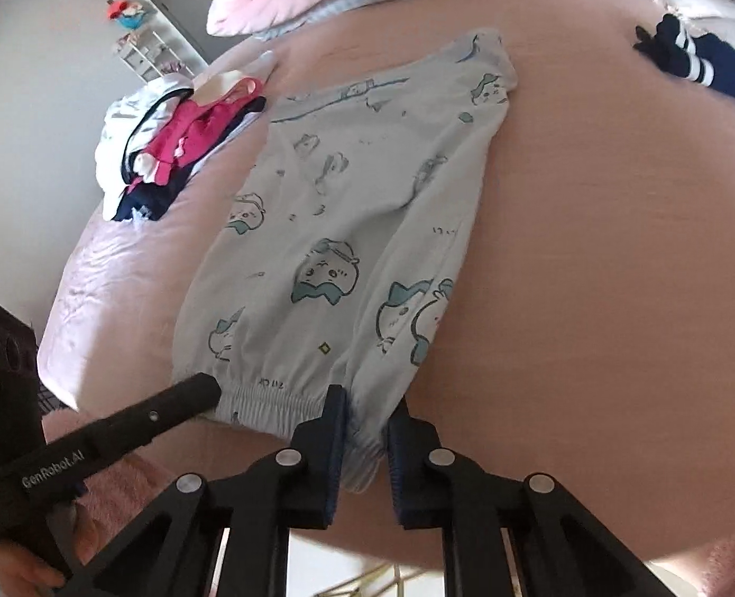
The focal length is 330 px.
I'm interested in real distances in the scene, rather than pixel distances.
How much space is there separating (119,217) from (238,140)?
22.8cm

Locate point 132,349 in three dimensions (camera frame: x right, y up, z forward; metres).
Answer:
(-0.215, -0.045, 0.242)

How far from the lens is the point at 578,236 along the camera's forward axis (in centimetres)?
12.5

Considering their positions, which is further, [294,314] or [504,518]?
[294,314]

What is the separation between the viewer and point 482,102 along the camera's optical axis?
17.8cm

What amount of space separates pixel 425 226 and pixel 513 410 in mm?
87

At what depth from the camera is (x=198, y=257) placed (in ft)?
0.817

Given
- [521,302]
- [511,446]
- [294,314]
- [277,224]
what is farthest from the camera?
[277,224]

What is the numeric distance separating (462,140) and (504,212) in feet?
0.180

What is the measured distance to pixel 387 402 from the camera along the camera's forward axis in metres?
0.112

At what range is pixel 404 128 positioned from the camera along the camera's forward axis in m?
0.194

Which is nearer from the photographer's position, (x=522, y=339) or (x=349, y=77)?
(x=522, y=339)

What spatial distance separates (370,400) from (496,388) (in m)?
0.048

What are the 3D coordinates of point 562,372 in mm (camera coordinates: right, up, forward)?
(74, -27, 105)

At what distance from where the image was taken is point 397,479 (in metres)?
0.073

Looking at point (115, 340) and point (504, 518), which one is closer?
point (504, 518)

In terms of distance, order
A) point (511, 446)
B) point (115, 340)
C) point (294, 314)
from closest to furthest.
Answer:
point (511, 446)
point (294, 314)
point (115, 340)

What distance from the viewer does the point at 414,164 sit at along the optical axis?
6.80 inches

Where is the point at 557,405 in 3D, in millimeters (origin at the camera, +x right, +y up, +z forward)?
(70, -39, 101)

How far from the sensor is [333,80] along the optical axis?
311 millimetres

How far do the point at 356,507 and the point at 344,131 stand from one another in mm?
238

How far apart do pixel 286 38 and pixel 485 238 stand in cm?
77.8

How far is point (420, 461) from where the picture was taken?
0.255ft
